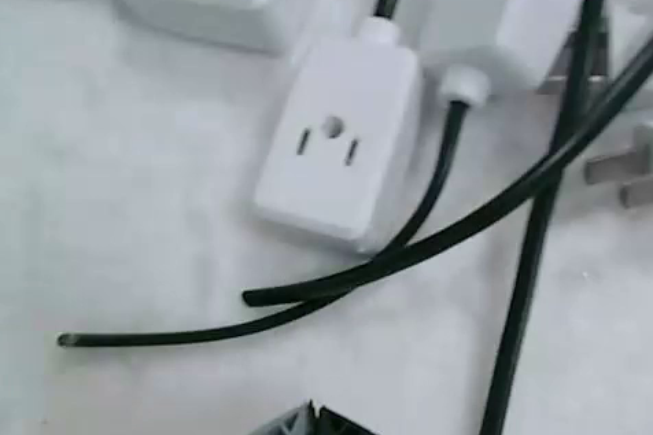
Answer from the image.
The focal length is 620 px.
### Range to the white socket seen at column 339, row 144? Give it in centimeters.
12.5 cm

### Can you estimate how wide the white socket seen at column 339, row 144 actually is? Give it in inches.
1.1 in

